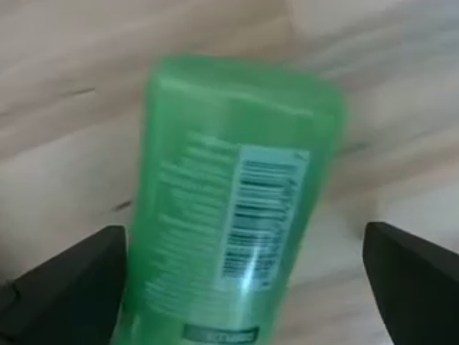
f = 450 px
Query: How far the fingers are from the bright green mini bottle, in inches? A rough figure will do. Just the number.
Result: 1
